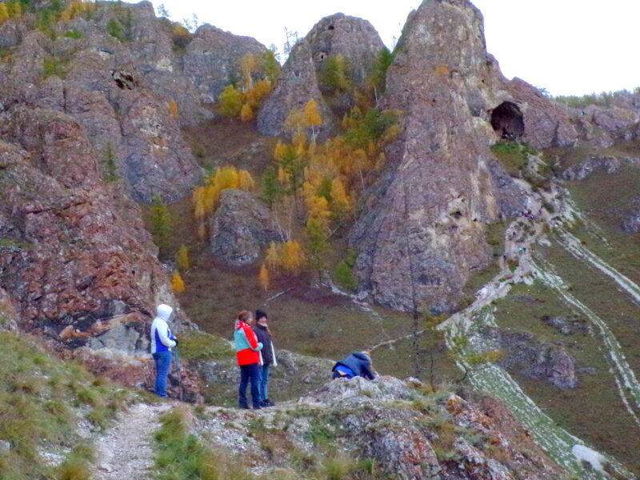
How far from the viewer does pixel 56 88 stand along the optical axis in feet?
193

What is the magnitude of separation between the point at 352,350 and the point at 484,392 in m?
17.7

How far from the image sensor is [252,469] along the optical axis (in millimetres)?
11750

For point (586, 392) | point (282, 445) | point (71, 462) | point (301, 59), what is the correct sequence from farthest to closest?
point (301, 59) → point (586, 392) → point (282, 445) → point (71, 462)

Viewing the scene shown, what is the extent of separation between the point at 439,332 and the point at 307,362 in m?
18.2

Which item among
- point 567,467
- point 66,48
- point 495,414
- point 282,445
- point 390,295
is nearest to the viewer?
point 282,445

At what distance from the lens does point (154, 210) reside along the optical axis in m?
58.3

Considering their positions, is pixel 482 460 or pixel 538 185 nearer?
pixel 482 460

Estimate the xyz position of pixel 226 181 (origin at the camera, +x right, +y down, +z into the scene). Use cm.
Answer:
(-805, -504, 6266)

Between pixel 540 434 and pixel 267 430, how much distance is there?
86.7 ft

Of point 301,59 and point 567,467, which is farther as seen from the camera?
point 301,59

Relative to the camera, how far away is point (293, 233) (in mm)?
59438

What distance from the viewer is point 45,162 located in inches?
1282

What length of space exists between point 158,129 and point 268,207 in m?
12.9

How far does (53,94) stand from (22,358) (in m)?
49.3

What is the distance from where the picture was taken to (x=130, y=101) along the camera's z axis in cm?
6375

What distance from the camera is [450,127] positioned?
63.7 m

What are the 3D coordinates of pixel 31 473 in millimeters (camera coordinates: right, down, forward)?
(-3558, 2877, 9023)

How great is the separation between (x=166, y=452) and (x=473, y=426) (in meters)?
6.83

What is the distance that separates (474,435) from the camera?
1445 centimetres

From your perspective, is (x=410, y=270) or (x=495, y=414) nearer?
(x=495, y=414)

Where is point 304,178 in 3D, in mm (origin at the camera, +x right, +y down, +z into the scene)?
(-1374, -5463, 64438)

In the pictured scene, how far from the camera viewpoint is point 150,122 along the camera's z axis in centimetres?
6406
